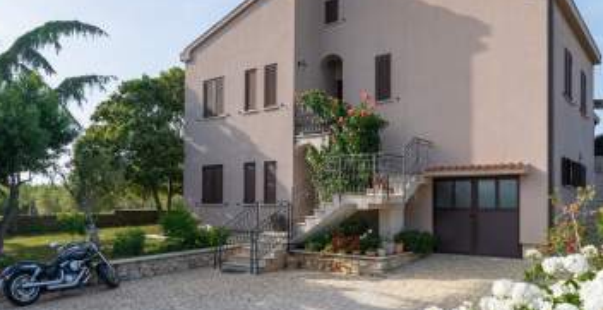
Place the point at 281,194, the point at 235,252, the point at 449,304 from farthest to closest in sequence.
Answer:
the point at 281,194
the point at 235,252
the point at 449,304

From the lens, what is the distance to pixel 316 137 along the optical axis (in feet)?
48.7

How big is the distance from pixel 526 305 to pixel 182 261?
35.0 feet

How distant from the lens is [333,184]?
44.0 ft

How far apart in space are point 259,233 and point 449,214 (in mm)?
5897

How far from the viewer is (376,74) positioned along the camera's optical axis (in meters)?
15.4

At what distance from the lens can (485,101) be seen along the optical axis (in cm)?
1319

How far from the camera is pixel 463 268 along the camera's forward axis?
11050 millimetres

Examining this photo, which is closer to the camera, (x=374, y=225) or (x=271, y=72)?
(x=374, y=225)

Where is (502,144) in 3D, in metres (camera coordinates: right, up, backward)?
(5.87, 0.28, -12.75)

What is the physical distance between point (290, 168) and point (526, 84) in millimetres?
7695

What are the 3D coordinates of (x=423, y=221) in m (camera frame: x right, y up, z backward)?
(3.92, -2.13, -13.80)

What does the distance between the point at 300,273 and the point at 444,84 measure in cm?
736

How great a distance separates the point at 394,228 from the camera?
41.9ft

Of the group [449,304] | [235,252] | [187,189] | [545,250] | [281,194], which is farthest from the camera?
[187,189]

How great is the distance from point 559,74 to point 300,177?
857 cm

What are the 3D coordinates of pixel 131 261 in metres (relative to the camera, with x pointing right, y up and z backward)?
(-4.03, -2.55, -10.65)

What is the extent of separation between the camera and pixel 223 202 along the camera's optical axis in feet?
56.6

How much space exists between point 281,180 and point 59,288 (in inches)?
321

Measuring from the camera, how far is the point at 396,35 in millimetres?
15104

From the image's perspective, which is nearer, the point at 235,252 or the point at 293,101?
the point at 235,252

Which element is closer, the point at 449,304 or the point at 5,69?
the point at 449,304

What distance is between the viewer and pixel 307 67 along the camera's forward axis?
16306 millimetres
